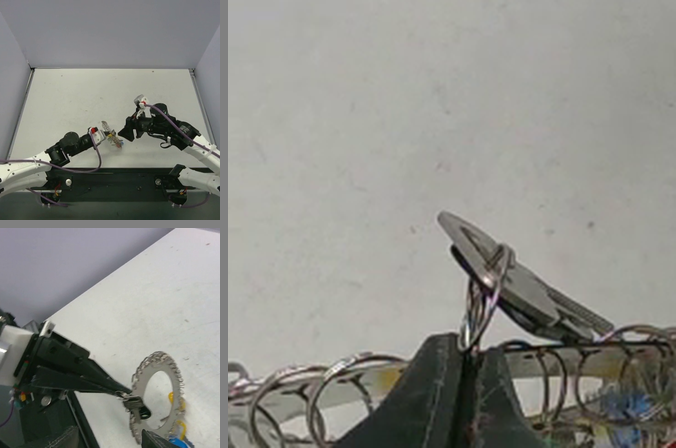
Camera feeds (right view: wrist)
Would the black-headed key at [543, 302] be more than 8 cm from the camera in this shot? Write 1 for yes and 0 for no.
1
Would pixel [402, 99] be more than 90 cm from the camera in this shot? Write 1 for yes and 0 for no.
0
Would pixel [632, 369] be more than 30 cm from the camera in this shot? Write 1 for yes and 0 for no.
0
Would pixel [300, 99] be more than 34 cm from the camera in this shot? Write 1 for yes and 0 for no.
1
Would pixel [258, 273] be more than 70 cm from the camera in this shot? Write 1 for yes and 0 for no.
0
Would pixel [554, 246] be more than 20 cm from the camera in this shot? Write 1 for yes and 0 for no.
1
